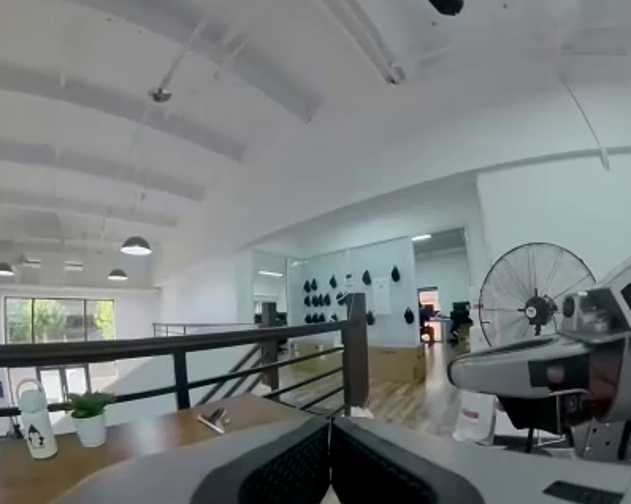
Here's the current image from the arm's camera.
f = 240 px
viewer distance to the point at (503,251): 5 ft
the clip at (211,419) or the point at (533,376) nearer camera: the point at (533,376)
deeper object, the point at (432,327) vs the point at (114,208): the point at (432,327)
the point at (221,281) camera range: 14 ft
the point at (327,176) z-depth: 9 ft
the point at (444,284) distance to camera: 19 ft
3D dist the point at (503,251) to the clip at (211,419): 7 ft
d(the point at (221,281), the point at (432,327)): 18 ft
